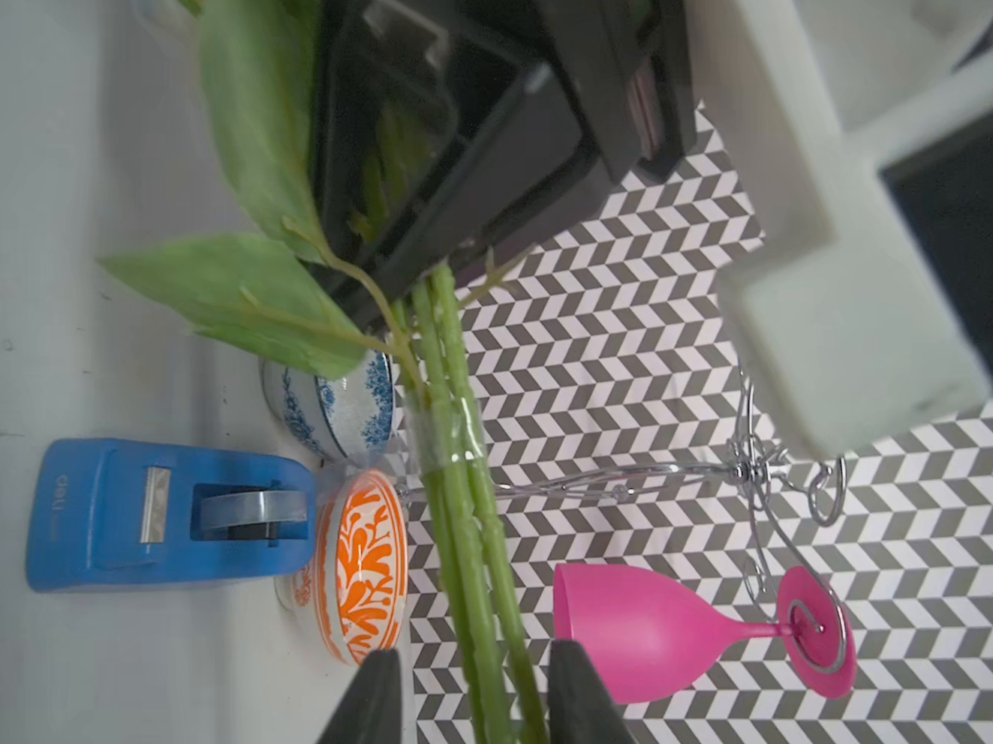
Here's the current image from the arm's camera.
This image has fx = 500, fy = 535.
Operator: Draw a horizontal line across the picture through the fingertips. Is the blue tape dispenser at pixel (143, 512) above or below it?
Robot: above
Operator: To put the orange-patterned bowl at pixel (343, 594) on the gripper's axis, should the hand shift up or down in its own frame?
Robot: down
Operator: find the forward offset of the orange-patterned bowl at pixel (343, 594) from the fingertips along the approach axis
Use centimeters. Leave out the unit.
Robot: 17.3
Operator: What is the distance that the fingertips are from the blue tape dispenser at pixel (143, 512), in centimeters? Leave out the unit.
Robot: 15.3
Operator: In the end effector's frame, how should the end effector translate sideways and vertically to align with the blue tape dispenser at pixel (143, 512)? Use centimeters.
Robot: 11.7 to the left and 4.1 down
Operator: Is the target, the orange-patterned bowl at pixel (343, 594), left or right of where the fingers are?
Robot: left
